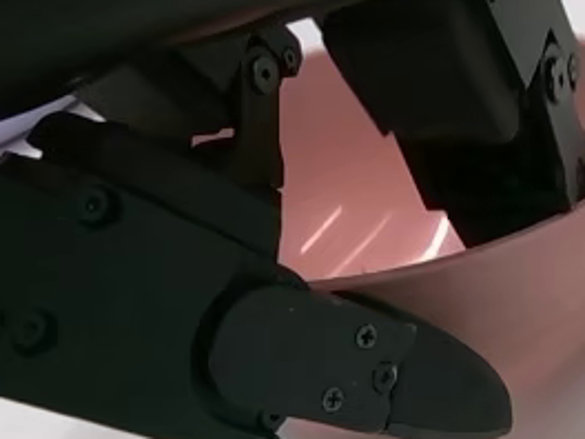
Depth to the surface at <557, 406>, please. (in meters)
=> 0.174 meters
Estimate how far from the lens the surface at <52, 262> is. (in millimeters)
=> 89 millimeters
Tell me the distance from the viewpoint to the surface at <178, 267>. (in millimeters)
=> 98 millimeters
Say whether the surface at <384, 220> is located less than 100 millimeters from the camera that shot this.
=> no
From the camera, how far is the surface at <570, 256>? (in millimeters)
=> 141 millimeters
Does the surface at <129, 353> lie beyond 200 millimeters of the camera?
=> no
